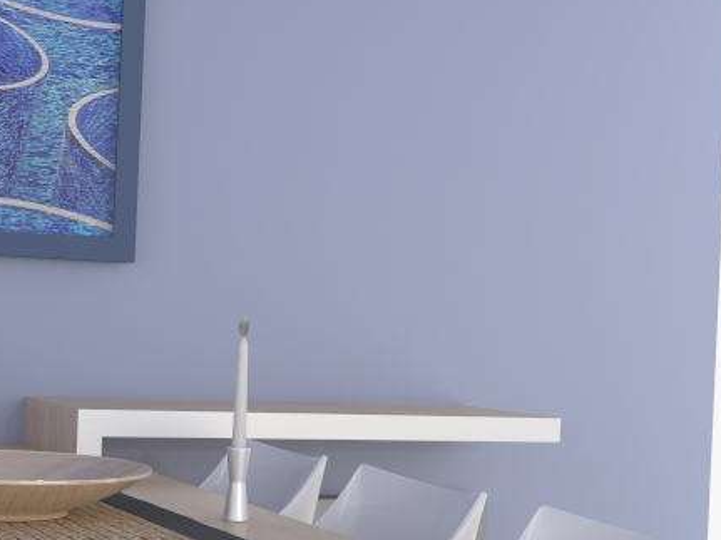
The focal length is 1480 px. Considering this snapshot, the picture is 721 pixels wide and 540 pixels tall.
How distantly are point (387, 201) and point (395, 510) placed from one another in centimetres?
156

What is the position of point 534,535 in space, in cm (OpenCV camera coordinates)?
(26, 41, 231)

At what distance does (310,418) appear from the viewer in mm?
3564

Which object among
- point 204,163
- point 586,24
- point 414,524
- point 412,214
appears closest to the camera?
point 414,524

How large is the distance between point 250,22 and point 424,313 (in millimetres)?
950

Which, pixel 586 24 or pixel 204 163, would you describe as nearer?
pixel 204 163

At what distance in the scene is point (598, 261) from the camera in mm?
4525

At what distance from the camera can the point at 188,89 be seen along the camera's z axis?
154 inches

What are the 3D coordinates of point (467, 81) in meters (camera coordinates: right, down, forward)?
(0.30, -0.54, 4.32)

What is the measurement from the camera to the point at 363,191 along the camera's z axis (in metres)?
4.16

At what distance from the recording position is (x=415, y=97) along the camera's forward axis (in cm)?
424

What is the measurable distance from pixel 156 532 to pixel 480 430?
5.34ft

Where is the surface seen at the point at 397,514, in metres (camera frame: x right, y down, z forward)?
(0.07, 0.45, 2.77)

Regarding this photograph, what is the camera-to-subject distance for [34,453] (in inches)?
104

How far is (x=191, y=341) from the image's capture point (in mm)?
3915

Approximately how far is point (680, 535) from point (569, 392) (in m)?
0.61

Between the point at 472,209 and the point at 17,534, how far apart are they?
2.37 metres

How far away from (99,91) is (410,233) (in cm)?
100

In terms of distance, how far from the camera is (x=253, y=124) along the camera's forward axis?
4010mm

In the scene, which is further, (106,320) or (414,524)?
(106,320)

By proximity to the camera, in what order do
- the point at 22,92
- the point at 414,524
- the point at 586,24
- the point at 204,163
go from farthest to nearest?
the point at 586,24 > the point at 204,163 > the point at 22,92 > the point at 414,524

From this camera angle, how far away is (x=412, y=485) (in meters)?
2.76
